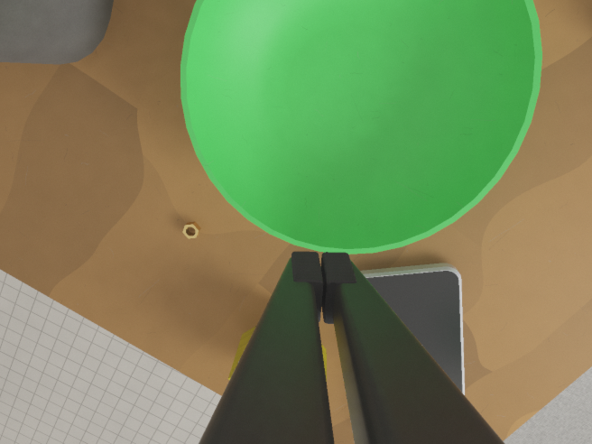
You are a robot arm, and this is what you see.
Q1. gap between jaw tips and the bowl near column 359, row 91? Answer in centimetres.
A1. Measured at the fingertips, my distance to the bowl is 12.5 cm.

Q2. Need the left-right offset of the nut wrt the fingertips. Answer in centimetres.
A2. The lateral shift required before the jaws line up with the nut is 7.2 cm left.

Q3. What is the full left/right, up/down, forward/back move of the jaws toward point column 516, row 73? Answer in centimetres.
A3. The TCP reaches point column 516, row 73 after a tool-frame translation of 9.6 cm right, 5.5 cm up and 7.9 cm forward.

Q4. Point column 380, row 140: left or right of the hand?
A4. To reach point column 380, row 140, the hand has to go right.

Q5. How far apart are the fingertips and point column 310, row 197? Answer in centimetres.
A5. Measured at the fingertips, my distance to point column 310, row 197 is 10.0 cm.

